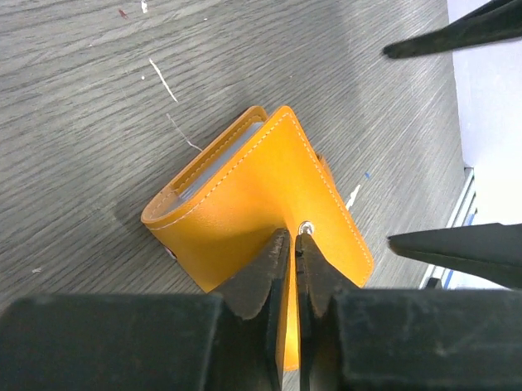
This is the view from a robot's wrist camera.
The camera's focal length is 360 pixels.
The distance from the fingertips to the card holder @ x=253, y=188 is 1.1 inches.
